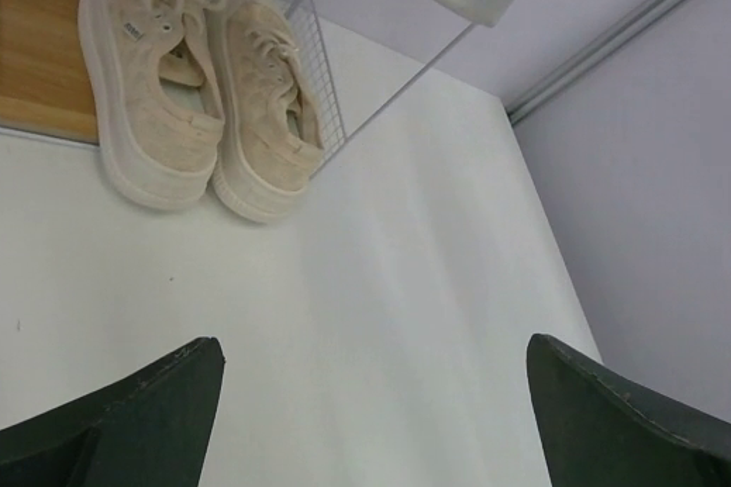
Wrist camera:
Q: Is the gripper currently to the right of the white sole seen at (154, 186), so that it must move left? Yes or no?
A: yes
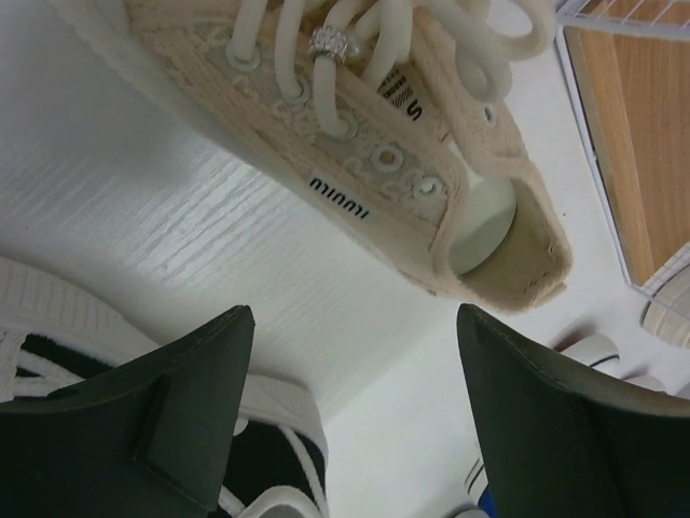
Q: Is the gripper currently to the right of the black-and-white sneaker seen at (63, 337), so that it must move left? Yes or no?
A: yes
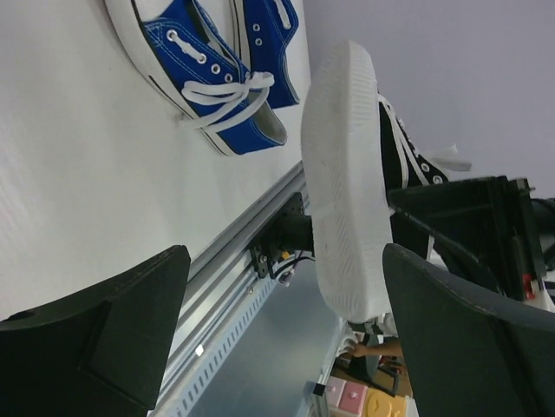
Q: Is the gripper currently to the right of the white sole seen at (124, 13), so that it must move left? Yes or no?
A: yes
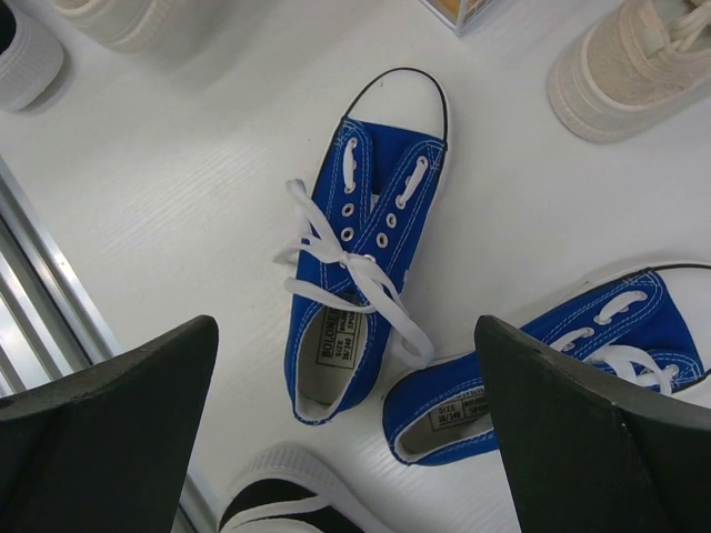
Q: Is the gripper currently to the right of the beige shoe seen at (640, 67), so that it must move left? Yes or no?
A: no
